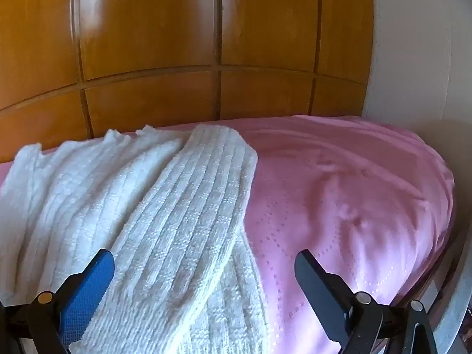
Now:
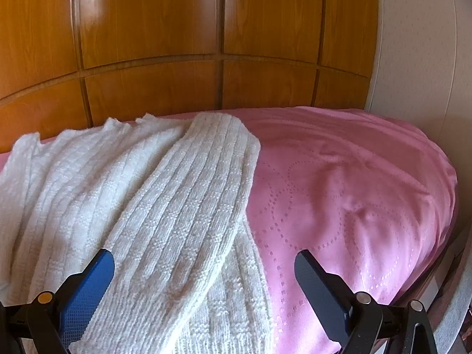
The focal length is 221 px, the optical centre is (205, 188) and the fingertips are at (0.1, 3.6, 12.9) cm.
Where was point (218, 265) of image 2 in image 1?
[217, 275]
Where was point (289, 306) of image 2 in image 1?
[285, 313]
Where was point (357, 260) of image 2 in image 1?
[352, 268]
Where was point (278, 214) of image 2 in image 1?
[274, 225]
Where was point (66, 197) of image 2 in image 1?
[70, 210]
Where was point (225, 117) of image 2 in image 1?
[223, 129]
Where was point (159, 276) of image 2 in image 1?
[161, 285]
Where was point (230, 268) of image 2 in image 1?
[228, 277]
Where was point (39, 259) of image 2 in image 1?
[45, 270]
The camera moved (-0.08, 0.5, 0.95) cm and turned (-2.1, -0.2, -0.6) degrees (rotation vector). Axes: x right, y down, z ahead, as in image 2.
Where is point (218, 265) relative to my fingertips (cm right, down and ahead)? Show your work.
In image 1: (217, 275)
Lens distortion: small
With the camera's turn undone = (217, 275) rotated by (2.1, 0.2, 0.6) degrees = (217, 266)
Shift in x = 217 - 218 = -1 px, too small to triangulate
Depth by eye ≈ 17.4 cm
Right of the camera ≈ 1.0 cm
Down from the camera ≈ 6.4 cm
Offset = (right, down, depth) - fingertips = (1.0, 6.4, 17.4) - (0.1, 3.6, 12.9) = (0.9, 2.8, 4.5) cm
Would closing now pinch that exact spot? no
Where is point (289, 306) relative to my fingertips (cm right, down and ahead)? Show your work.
In image 1: (285, 313)
Lens distortion: too large to triangulate
Depth by eye ≈ 16.5 cm
Right of the camera ≈ 7.4 cm
Down from the camera ≈ 10.5 cm
Offset = (right, down, depth) - fingertips = (7.4, 10.5, 16.5) - (0.1, 3.6, 12.9) = (7.3, 6.9, 3.6) cm
Would closing now pinch that exact spot? no
